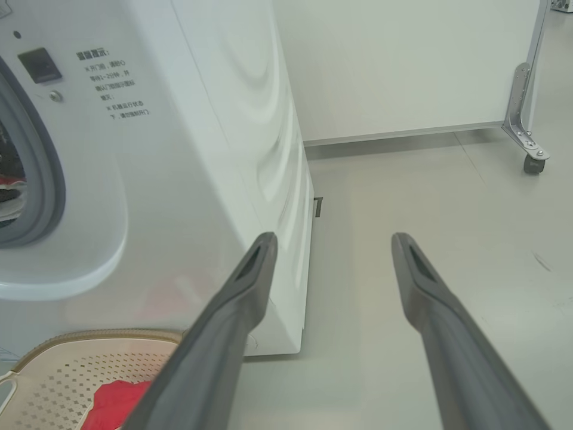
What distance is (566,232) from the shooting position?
529 mm

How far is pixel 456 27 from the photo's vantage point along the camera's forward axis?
0.66 metres

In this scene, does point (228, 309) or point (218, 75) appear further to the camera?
point (218, 75)

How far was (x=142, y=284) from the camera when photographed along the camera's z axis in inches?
13.97

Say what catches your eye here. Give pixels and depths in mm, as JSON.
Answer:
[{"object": "caster", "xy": [532, 162], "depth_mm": 661}, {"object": "basket", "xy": [49, 352], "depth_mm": 434}]

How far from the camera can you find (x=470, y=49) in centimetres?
68.3

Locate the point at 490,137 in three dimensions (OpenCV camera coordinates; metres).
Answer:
(0.630, -0.245, 0.854)

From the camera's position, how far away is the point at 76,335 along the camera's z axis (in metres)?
0.43

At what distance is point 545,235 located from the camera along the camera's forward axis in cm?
53.7

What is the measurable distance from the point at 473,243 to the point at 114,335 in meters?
0.66

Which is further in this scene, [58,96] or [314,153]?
[314,153]

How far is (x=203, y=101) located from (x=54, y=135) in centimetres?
12.5

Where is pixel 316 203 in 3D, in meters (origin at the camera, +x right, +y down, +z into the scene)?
(0.080, -0.031, 0.796)

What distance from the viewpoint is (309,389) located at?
43.6 cm

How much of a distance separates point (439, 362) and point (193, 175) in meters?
0.23

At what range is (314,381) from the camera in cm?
44.4

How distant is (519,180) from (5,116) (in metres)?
0.91
